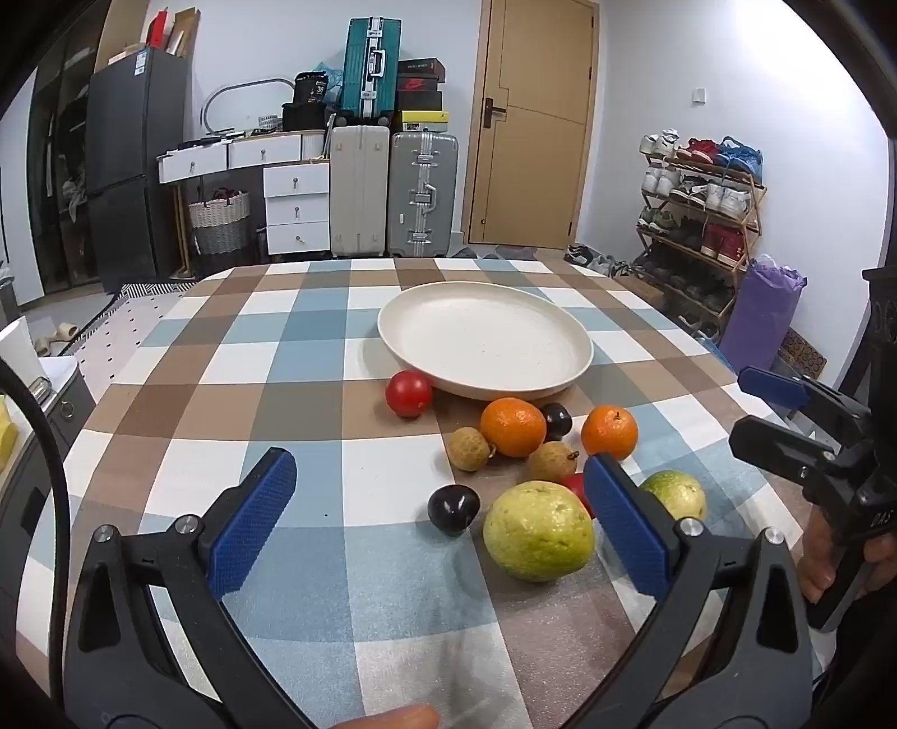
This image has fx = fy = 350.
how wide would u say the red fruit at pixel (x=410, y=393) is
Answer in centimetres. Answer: 3.8cm
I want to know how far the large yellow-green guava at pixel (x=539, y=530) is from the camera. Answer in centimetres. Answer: 13.9cm
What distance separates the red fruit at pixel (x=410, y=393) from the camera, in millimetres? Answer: 258mm
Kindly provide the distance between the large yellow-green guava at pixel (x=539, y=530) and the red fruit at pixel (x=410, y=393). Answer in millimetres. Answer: 147mm
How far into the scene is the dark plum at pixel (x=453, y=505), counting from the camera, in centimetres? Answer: 18.2cm
